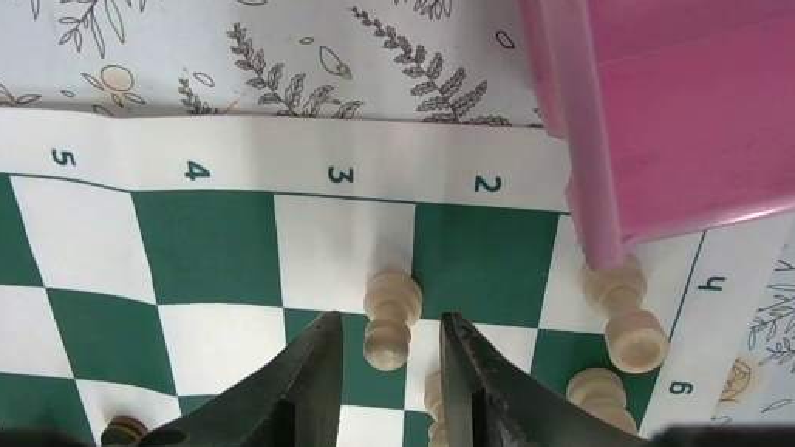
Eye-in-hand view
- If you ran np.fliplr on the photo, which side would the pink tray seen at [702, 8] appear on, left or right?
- left
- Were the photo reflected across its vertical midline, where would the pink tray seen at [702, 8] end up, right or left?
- left
